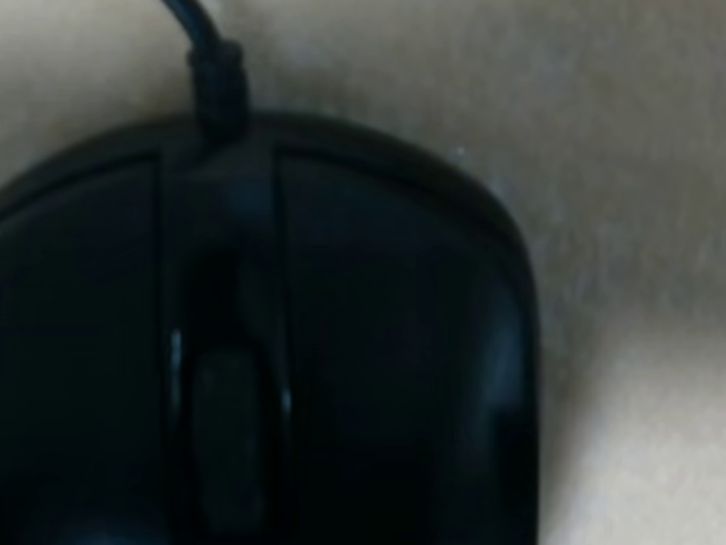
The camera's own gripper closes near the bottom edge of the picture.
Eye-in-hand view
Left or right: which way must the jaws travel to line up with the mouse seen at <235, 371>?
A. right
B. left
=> B
